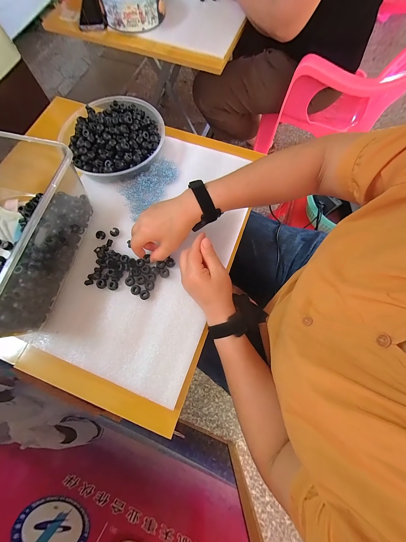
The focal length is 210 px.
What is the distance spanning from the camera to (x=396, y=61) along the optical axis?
26.96 inches

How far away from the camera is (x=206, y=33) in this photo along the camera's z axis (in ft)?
2.220

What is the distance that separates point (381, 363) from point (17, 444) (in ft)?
1.835

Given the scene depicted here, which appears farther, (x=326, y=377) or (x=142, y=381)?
(x=142, y=381)

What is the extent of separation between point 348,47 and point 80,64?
1407mm

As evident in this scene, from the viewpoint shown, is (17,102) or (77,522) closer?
(77,522)

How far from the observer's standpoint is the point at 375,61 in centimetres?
121.2

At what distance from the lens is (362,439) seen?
163mm

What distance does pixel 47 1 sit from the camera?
1.286 meters

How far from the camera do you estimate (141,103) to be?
0.487 metres

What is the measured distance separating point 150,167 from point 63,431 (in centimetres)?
59.3

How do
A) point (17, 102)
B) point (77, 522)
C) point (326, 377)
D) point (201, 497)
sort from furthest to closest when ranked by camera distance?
point (17, 102) > point (201, 497) > point (77, 522) > point (326, 377)

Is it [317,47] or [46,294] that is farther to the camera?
[317,47]

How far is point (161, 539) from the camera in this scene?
0.312m

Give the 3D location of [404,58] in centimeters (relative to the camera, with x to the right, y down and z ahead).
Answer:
(63.4, -66.8, 67.0)

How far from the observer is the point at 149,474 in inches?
16.81

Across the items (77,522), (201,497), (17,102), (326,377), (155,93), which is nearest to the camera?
(326,377)

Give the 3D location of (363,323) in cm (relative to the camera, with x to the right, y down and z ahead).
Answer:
(16.5, 5.4, 22.0)

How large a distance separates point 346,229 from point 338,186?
71 millimetres

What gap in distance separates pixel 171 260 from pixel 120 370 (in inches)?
8.23

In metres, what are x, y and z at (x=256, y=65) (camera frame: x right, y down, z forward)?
(0.171, -0.660, 0.684)

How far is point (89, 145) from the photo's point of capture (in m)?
0.444

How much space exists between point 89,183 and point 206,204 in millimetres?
294
